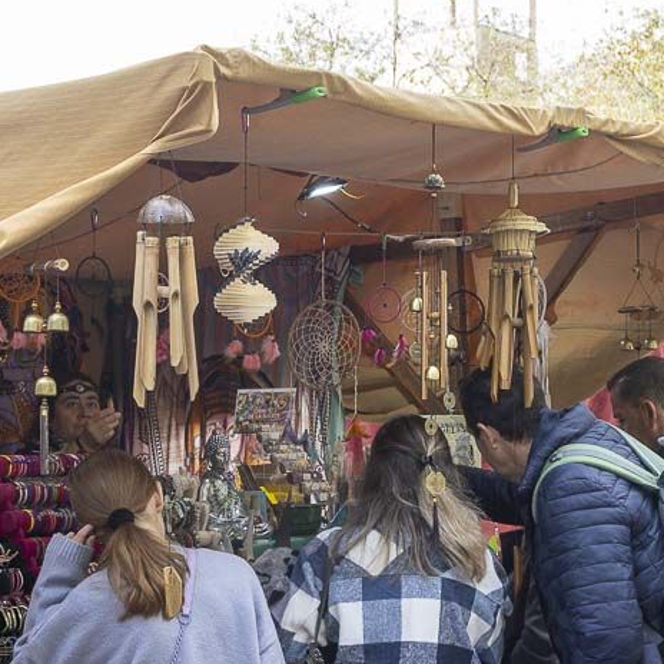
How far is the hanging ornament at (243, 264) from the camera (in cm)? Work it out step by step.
Edge pixels: (244, 219), (244, 327)
True size: about 29.9 cm
Apparent size = 327 - 219 = 108 px
Focal length: about 1570 px
Depth = focal length * true size / apparent size = 1570 * 29.9 / 108 = 434.7 cm
